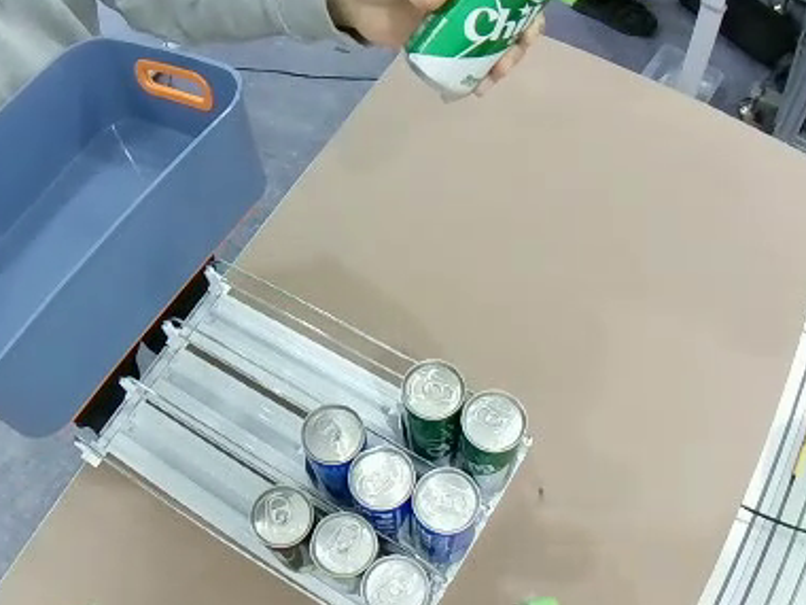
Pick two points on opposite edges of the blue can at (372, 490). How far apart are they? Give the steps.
Physical span ≈ 4.5 cm
Edges: (351, 487), (410, 496)
Span in the image = sqrt((410 - 351)^2 + (496 - 487)^2) = 60 px
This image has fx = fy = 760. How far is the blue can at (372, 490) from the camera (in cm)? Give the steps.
Depth = focal length * physical span / span in the image = 760 * 4.5 / 60 = 57.0 cm
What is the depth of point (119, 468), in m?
0.760
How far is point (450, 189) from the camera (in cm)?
84.2
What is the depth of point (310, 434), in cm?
60.1
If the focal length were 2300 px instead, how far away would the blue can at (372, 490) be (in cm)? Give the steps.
Depth = focal length * physical span / span in the image = 2300 * 4.5 / 60 = 172.5 cm
